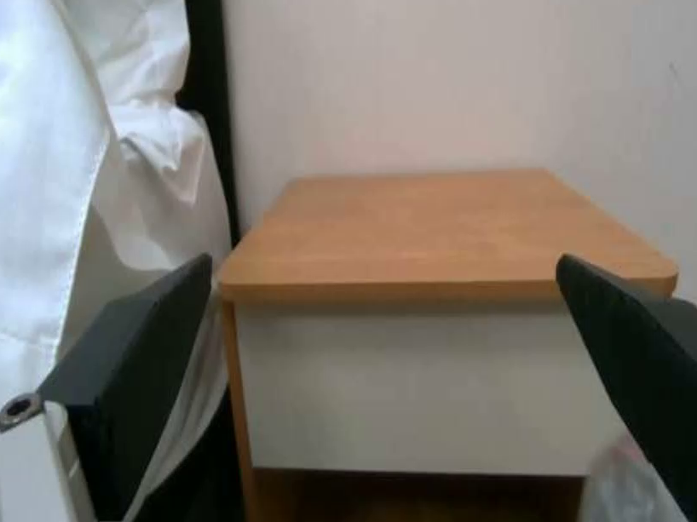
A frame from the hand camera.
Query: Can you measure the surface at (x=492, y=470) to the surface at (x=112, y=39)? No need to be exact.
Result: Around 511 mm.
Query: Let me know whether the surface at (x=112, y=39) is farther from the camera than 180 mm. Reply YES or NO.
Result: YES.
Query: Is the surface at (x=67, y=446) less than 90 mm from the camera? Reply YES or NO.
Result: YES.
